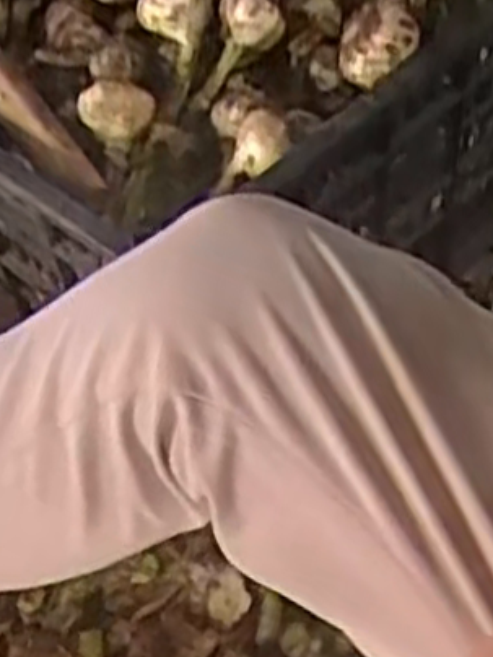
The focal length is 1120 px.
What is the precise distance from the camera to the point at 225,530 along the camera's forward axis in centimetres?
48.1

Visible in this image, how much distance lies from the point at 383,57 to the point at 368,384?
0.261 meters

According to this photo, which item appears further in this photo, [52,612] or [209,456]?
[52,612]

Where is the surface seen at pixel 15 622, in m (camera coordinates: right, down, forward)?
(-0.143, 0.181, 0.680)

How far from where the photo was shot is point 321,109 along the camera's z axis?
2.265ft

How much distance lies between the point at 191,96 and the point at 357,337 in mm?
255

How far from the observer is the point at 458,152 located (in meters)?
0.762

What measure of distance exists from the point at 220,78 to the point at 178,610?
312 millimetres

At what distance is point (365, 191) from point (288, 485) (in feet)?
0.976

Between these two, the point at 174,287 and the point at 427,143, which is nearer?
the point at 174,287

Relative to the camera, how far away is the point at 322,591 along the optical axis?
1.483ft

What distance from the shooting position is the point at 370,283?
0.460 metres

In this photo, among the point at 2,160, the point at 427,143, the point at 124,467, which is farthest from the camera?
the point at 427,143

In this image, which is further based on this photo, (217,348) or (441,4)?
(441,4)

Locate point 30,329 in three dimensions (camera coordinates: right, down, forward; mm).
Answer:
(-100, 1, 521)

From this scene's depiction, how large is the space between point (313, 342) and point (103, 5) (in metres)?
0.338

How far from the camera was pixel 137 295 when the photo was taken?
1.592 feet

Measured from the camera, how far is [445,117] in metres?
0.717

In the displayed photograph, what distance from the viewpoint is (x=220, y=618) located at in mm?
655

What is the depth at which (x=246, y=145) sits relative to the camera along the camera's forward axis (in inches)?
24.34

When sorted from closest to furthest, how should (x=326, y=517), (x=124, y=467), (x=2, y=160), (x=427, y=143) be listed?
(x=326, y=517) < (x=124, y=467) < (x=2, y=160) < (x=427, y=143)

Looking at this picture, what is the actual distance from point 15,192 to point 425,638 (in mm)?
333

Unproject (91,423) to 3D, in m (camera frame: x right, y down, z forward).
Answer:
(-0.069, 0.043, 0.500)
